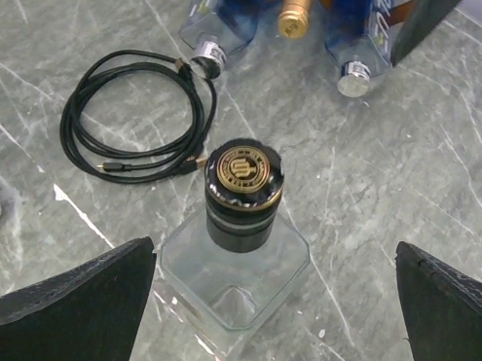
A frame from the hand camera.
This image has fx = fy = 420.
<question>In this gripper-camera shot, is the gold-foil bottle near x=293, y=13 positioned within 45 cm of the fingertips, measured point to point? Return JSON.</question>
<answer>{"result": true}</answer>
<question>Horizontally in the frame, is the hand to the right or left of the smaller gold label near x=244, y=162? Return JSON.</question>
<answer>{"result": "right"}</answer>
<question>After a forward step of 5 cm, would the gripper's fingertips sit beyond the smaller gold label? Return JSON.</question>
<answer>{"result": true}</answer>
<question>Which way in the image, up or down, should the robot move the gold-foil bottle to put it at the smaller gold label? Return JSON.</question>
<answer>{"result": "down"}</answer>
